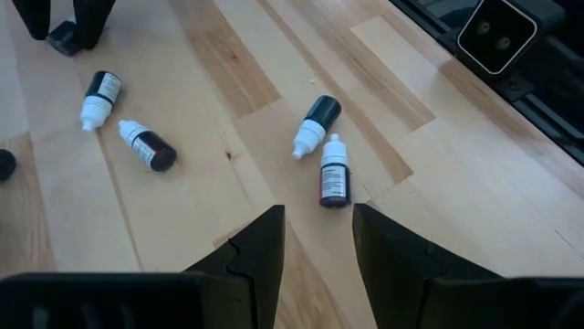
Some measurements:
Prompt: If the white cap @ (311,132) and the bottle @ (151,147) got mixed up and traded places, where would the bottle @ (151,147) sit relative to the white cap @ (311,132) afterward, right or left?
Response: right

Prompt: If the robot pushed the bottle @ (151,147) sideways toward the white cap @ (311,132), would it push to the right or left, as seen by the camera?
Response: right

